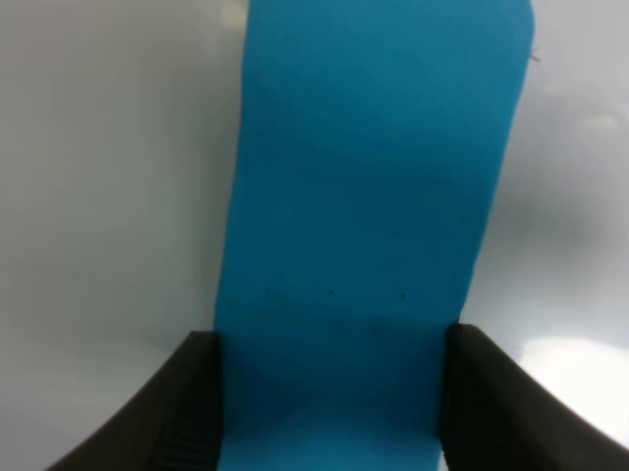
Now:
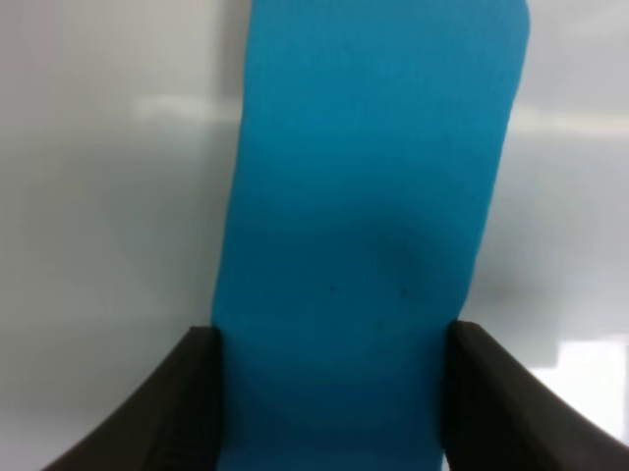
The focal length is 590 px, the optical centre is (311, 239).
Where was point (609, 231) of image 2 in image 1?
out of view
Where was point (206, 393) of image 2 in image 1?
on the gripper
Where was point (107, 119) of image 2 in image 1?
out of view
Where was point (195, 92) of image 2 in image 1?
out of view
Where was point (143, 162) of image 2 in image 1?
out of view
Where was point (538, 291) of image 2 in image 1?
out of view
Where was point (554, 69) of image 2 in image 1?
out of view
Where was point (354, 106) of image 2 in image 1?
out of view
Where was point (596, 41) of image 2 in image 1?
out of view
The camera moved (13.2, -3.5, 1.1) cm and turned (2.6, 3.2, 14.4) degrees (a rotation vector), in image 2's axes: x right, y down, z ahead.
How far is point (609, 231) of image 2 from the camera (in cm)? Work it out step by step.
Same point in image 1: out of view, so can't triangulate
Depth by eye: about 12.5 cm
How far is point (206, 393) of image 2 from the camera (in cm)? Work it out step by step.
Same point in image 1: it moves with the camera, so can't triangulate
Depth by eye: about 10.4 cm
